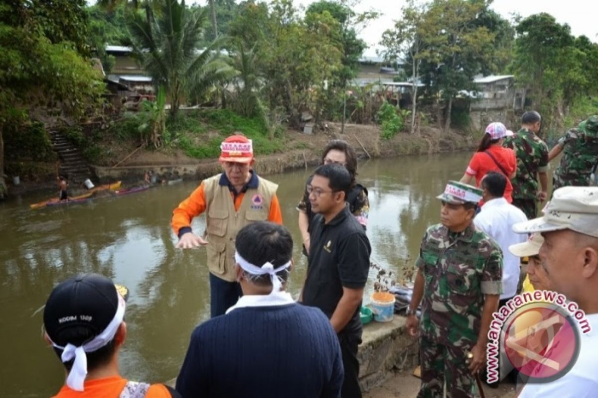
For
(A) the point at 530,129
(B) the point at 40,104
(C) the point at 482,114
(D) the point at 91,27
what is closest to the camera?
(A) the point at 530,129

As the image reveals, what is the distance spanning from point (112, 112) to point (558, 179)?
17765mm

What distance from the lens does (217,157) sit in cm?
1855

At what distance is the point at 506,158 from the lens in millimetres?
4566

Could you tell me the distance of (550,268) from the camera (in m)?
1.29

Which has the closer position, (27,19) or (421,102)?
(27,19)

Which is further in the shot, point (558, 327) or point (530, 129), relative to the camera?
point (530, 129)

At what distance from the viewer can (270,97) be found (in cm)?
2198

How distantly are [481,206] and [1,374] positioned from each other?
5.48 m

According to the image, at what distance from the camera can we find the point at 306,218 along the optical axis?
3699mm

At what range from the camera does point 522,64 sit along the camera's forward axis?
2606 cm

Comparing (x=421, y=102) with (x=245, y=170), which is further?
(x=421, y=102)

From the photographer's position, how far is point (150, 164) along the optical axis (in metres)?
17.3

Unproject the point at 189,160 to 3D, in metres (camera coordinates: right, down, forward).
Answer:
(-4.26, -1.50, 17.91)

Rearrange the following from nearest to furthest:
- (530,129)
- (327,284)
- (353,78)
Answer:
(327,284)
(530,129)
(353,78)

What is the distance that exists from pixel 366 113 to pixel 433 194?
1156cm

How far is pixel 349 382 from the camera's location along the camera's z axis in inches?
107

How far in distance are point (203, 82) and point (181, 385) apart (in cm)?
1763

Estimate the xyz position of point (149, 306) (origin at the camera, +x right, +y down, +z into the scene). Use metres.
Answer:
(-2.29, 1.64, 7.07)

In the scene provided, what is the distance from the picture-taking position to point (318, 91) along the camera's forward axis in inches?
850

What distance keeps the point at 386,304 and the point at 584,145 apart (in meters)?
3.10

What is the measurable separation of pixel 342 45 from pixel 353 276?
21027 mm

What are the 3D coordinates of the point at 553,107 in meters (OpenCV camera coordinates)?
(14.69, -5.31, 26.66)
